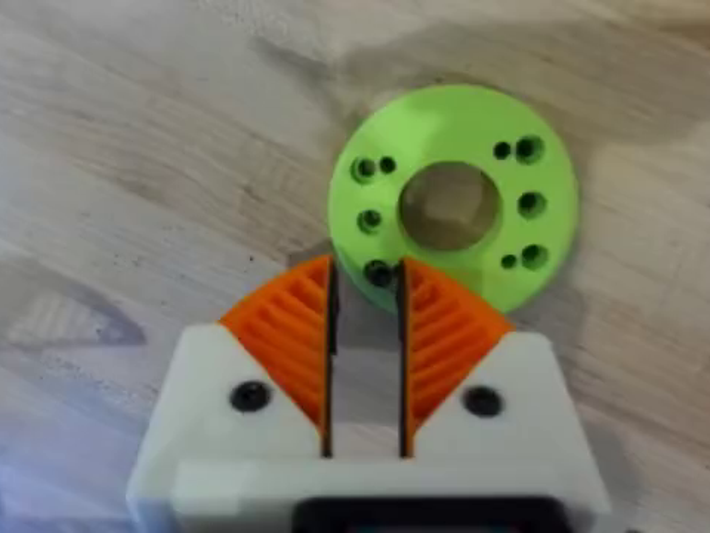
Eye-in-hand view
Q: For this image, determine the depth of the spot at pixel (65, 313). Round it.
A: Depth: 25 cm.
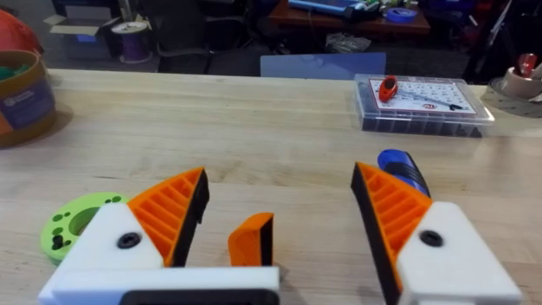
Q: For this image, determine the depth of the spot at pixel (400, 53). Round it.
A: Depth: 301 cm.
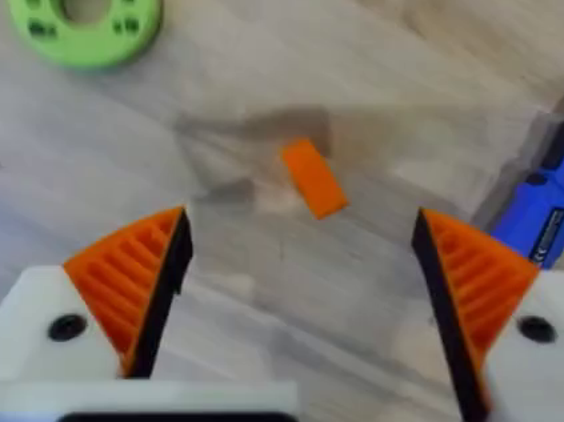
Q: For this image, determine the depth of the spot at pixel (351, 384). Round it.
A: Depth: 38 cm.
